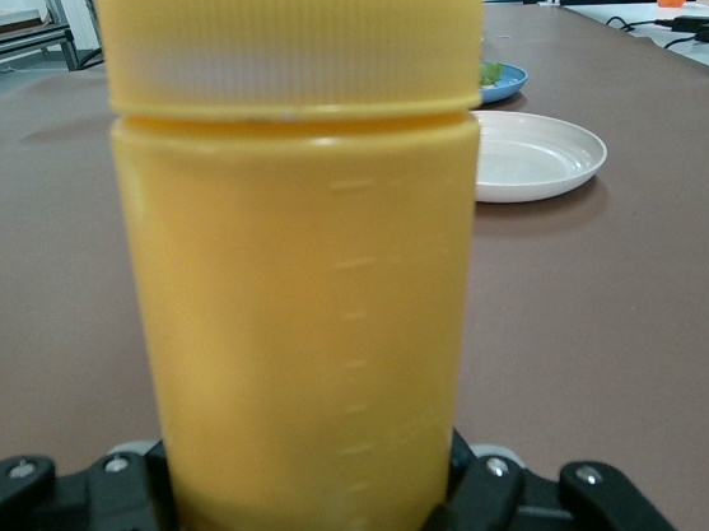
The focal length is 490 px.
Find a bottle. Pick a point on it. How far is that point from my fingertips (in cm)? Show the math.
Where the fingertips would meet: pixel (327, 413), depth ~ 16.4 cm
Bottle: pixel (294, 271), depth ~ 6.9 cm
Forward = object depth - fingertip depth = 6.9 - 16.4 = -9.5 cm
Right of the fingertips ~ 0.2 cm
Down from the fingertips ~ -5.4 cm
Distance = sqrt(forward**2 + right**2 + down**2) = sqrt((-9.5)**2 + 0.2**2 + (-5.4)**2) = 10.9 cm
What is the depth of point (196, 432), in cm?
8.4
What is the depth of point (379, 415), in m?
0.082
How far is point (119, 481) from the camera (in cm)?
10.0
